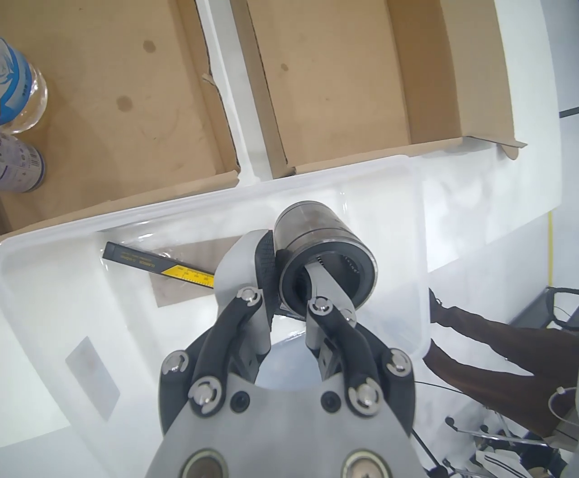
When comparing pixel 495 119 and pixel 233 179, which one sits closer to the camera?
pixel 233 179

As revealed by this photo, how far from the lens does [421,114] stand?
10.23 inches

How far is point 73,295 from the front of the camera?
193 mm

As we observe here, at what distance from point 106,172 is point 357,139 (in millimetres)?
268

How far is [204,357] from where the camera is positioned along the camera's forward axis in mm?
71

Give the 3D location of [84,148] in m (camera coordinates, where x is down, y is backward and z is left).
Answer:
(-0.088, -0.179, 0.177)

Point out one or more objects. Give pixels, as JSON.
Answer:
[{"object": "clear plastic bin", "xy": [135, 213]}, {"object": "metal cylinder sleeve", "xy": [324, 254]}]

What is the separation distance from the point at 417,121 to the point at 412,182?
14.8cm

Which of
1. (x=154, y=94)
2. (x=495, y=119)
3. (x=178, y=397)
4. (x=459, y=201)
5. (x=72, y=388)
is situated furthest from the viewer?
(x=459, y=201)

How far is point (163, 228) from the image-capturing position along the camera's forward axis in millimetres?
209

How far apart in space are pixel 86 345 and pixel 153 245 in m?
0.096

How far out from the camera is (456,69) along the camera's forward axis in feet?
0.703

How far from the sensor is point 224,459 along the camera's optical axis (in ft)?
0.158

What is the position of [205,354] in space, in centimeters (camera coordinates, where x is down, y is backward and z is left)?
(3.6, -7.2, 2.7)

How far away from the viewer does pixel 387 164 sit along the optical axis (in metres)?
0.170

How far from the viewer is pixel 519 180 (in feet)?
1.266

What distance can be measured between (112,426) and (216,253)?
16.1 cm

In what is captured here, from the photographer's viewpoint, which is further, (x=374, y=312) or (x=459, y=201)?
(x=459, y=201)
